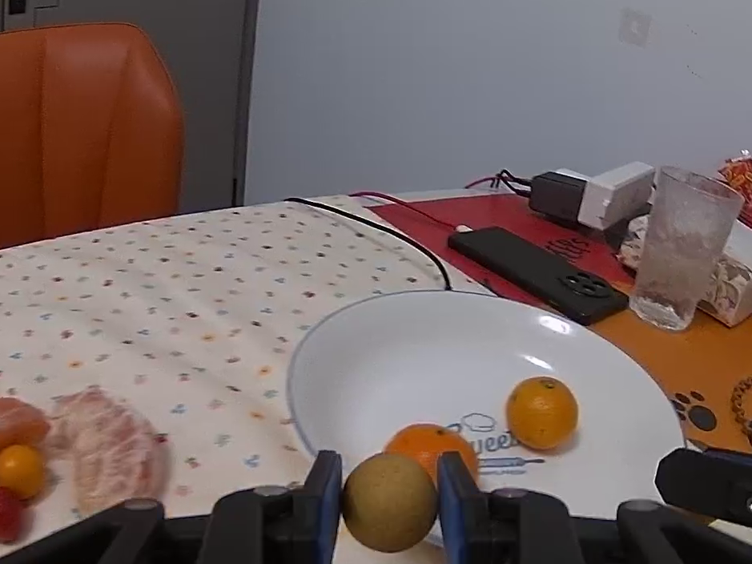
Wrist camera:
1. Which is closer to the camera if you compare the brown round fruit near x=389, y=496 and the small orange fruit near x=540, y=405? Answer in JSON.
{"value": "brown round fruit"}
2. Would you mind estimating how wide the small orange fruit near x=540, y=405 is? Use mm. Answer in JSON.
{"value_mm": 38}
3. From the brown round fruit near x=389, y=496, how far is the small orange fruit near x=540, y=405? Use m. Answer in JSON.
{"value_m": 0.180}
